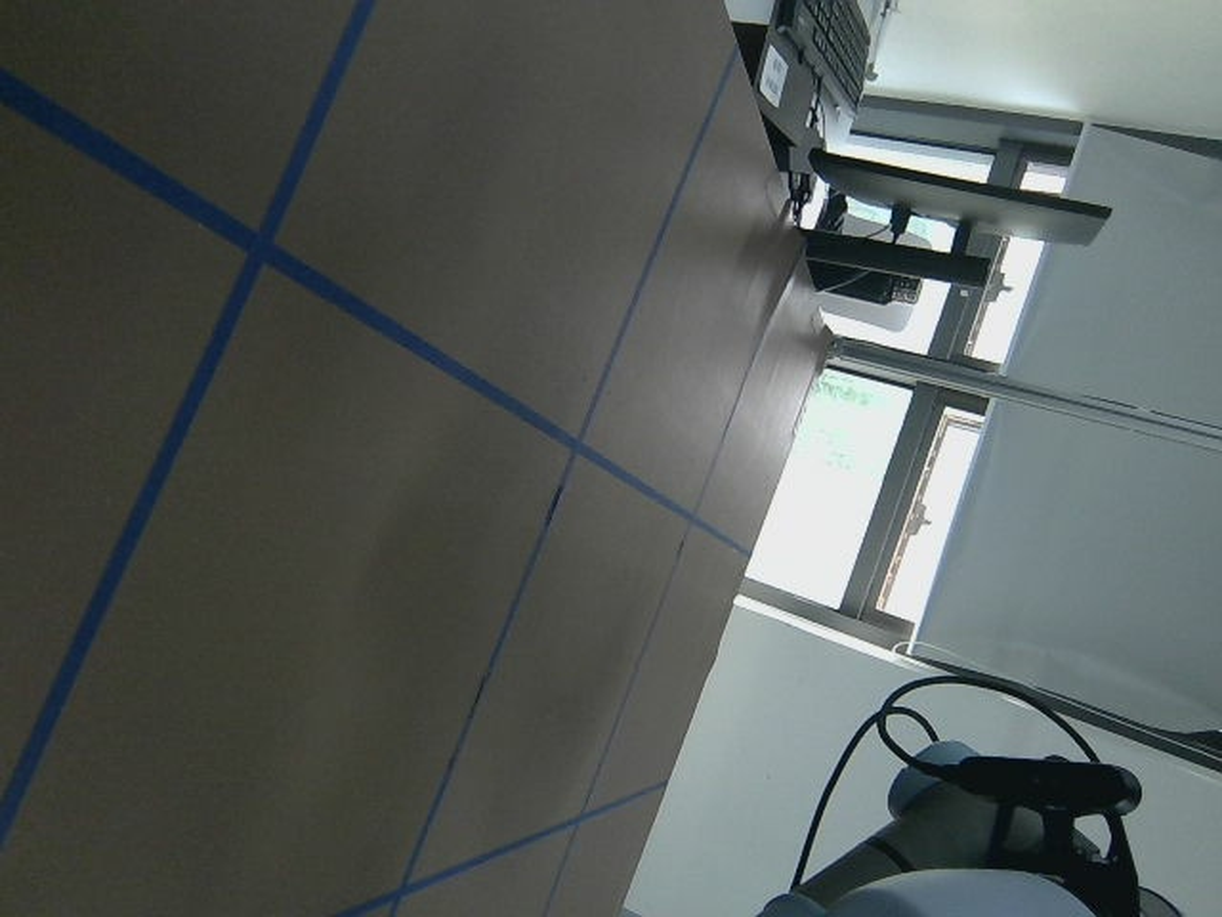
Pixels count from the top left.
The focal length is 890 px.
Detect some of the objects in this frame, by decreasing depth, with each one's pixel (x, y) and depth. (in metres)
1. black computer monitor: [823, 247]; 1.204 m
2. black computer monitor: [990, 209]; 0.991 m

